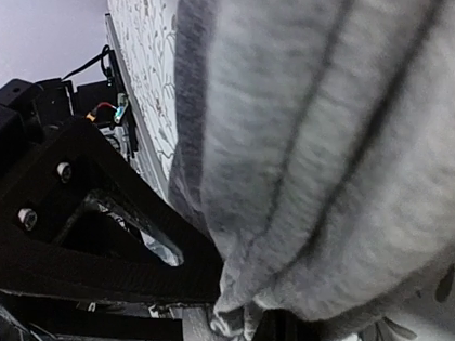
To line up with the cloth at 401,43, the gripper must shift right.
